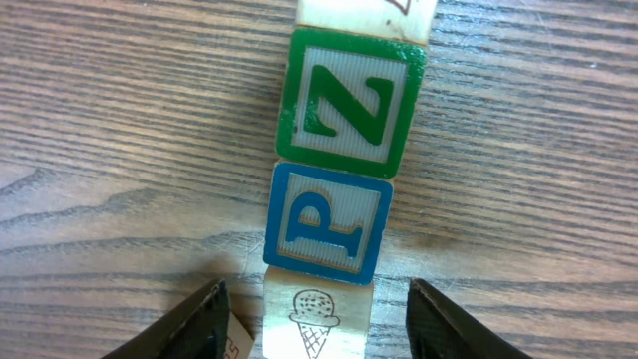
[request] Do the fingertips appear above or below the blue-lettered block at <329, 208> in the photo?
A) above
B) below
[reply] B) below
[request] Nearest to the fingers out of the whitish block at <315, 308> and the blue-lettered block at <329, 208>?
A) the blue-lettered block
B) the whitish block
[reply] B) the whitish block
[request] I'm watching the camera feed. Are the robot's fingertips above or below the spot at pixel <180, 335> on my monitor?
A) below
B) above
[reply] B) above
